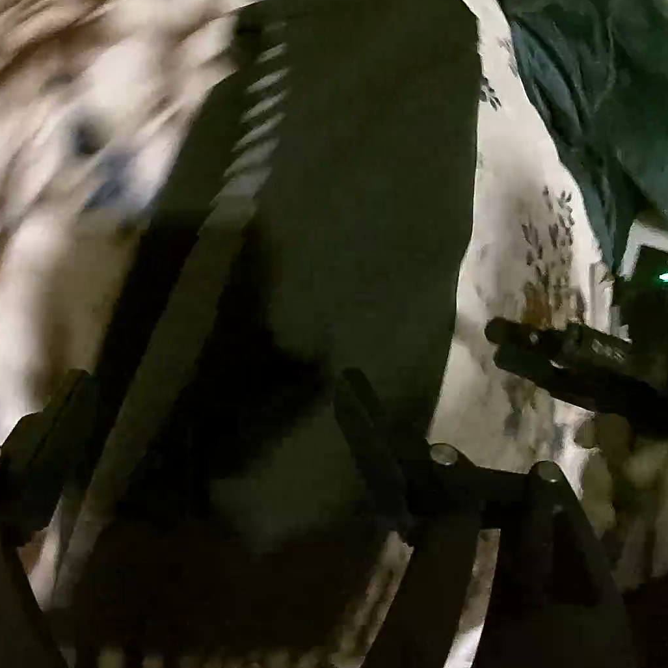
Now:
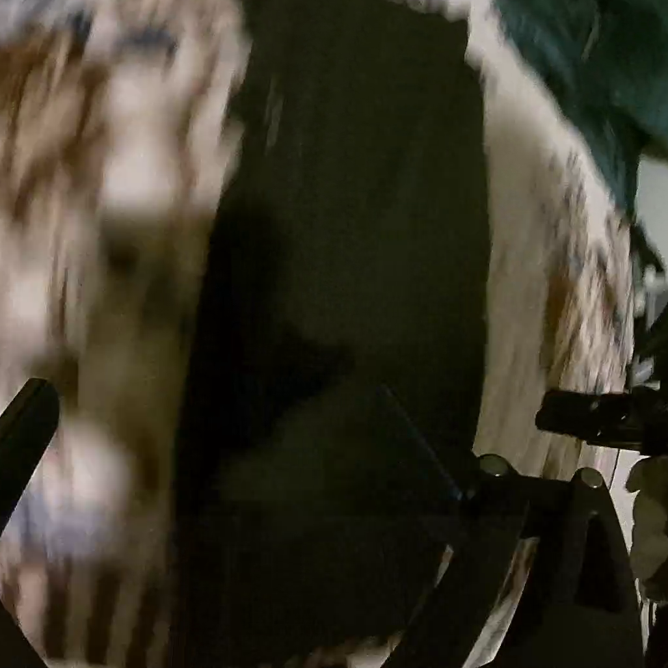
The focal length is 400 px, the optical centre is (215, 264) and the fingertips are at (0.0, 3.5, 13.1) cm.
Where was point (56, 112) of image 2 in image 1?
[61, 8]
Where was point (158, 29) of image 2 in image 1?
out of view
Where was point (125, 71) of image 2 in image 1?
out of view
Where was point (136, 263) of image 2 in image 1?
[101, 148]
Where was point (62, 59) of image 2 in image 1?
out of view
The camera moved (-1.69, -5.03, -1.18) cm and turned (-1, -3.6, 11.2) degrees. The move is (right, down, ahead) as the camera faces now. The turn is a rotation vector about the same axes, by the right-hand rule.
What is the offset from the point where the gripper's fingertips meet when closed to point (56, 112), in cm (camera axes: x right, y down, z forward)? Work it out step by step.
In image 1: (61, 8)
Lens distortion: too large to triangulate
Estimated depth ≈ 20.6 cm
Right of the camera ≈ -9.2 cm
Down from the camera ≈ -8.8 cm
Offset = (right, down, depth) − fingertips = (-9.2, -8.8, 20.6) − (0.0, 3.5, 13.1) = (-9.2, -12.3, 7.5) cm
Would closing now pinch that exact spot? no
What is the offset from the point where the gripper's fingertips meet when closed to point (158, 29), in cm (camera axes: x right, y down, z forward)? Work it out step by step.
In image 1: out of view, so can't triangulate
Estimated depth ≈ 23.6 cm
Right of the camera ≈ -3.9 cm
Down from the camera ≈ -16.0 cm
Offset = (right, down, depth) − fingertips = (-3.9, -16.0, 23.6) − (0.0, 3.5, 13.1) = (-3.9, -19.5, 10.5) cm
Would closing now pinch that exact spot? no
